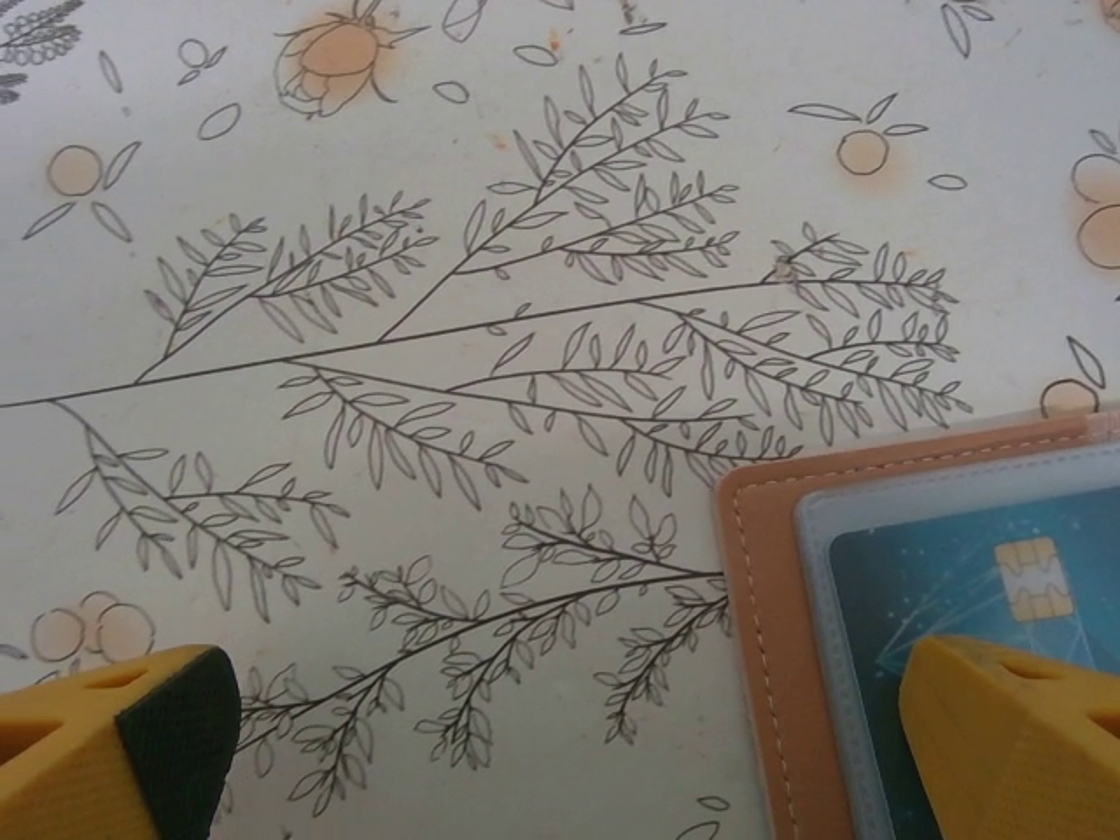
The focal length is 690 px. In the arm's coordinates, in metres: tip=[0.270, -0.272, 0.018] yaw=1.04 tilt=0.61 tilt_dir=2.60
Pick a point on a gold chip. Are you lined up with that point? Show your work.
Gold chip: at (1035, 580)
Where the gripper would land if it went straight down: (566, 662)
Offset right in the picture ≈ 0.071 m
Offset up in the picture ≈ 0.010 m
Picture right, in the arm's axes = (cos(yaw), sin(yaw)) = (cos(1.04), sin(1.04)) = (0.506, 0.862)
Picture up, in the arm's axes = (-sin(yaw), cos(yaw)) = (-0.862, 0.506)
Move = offset right × picture right + offset up × picture up = 0.071 × (0.506, 0.862) + 0.010 × (-0.862, 0.506) = (0.027, 0.066) m
Target = tip + move = (0.270, -0.272) + (0.027, 0.066) = (0.297, -0.206) m
Length of the move = √(0.027² + 0.066²) = 0.071 m
Lined up (within 0.02 m)? 0.071 ≥ 0.02, so no
